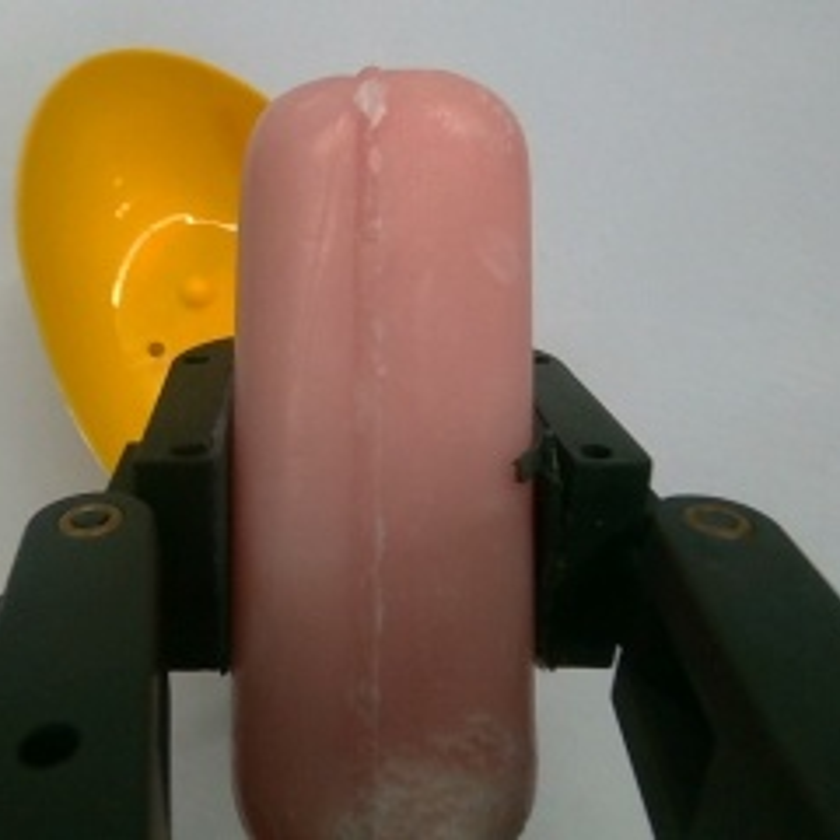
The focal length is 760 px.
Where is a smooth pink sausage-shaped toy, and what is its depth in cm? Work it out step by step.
Position in the image: (386, 285)
Opposite edges: (236, 454), (519, 454)
Apparent span = 519 - 236 = 283 px
True span ≈ 3.0 cm
Distance from the camera = focal length × true span / apparent span = 760 × 3.0 / 283 = 8.1 cm
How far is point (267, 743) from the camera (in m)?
0.078
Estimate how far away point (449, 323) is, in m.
0.076
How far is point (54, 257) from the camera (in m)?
0.166
